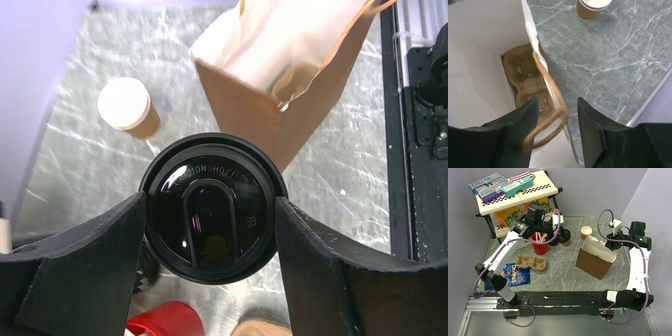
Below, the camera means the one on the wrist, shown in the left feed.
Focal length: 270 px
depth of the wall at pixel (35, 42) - 22.9 in
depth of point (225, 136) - 6.0 in
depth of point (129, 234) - 4.6 in
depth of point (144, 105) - 18.3 in
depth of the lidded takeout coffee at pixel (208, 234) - 5.8 in
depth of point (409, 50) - 20.5 in
